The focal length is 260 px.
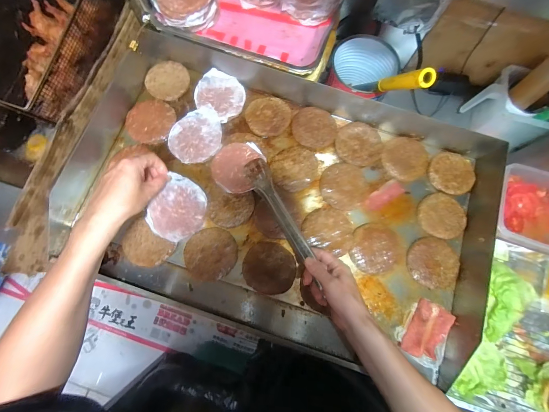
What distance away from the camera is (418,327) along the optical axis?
0.471 meters

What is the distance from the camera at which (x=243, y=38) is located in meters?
0.516

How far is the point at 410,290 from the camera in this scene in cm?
49.3

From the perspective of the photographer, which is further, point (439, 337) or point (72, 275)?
point (439, 337)

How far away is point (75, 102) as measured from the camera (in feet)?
1.543

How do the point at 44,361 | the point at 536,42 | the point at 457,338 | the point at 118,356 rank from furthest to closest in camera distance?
1. the point at 118,356
2. the point at 536,42
3. the point at 457,338
4. the point at 44,361

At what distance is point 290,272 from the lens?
488 mm

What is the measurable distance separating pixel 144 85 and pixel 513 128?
2.793ft

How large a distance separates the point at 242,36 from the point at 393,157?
1.258 ft

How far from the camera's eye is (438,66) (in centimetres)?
65.1

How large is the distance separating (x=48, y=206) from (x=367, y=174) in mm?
582

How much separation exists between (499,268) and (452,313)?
0.602 ft

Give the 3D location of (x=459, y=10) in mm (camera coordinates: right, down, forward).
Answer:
(398, -418, 569)

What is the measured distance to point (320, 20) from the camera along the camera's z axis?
20.23 inches

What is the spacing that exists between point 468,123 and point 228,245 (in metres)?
0.721

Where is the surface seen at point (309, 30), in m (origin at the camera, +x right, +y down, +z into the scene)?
(0.068, -0.342, 0.518)

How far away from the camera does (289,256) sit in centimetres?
49.1

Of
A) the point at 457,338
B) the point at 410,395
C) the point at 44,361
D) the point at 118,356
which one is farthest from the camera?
the point at 118,356

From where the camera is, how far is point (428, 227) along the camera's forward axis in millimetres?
511

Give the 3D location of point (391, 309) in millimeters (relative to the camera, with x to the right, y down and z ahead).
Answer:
(215, 190, 487)

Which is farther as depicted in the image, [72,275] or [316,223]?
[316,223]

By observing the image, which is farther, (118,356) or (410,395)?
(118,356)

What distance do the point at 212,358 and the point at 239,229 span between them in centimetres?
97.9
